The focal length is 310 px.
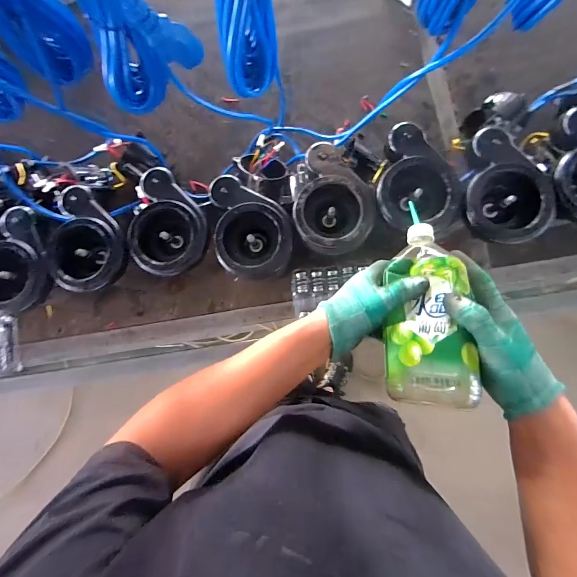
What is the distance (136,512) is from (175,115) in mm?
692

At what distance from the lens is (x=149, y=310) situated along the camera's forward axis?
2.105 ft

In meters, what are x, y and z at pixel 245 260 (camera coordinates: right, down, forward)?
(-0.067, -0.047, 0.484)

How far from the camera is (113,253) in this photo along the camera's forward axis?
477 millimetres

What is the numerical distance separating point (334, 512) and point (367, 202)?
373mm

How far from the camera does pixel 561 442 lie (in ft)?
0.980

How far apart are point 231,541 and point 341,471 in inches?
5.68

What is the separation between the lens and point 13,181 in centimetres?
56.3

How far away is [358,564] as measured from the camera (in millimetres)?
211

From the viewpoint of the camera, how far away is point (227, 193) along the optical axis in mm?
474

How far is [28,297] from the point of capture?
48.2cm

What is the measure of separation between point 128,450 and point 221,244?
10.90 inches

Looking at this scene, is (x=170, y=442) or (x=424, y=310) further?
(x=424, y=310)

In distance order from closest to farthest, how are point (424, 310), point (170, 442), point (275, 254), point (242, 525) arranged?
point (242, 525), point (170, 442), point (424, 310), point (275, 254)

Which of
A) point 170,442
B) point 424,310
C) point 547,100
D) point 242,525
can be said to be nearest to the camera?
point 242,525

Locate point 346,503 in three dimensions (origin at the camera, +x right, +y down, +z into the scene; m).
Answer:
(0.048, 0.177, 0.268)

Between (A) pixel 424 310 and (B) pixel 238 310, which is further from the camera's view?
(B) pixel 238 310

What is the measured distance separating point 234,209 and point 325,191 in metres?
0.141

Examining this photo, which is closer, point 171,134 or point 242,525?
point 242,525

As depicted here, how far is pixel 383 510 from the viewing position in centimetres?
27.0

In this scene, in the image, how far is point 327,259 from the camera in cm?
63.8

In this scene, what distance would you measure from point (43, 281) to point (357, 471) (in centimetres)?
52.7

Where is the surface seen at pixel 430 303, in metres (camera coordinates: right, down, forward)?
(0.158, 0.014, 0.350)
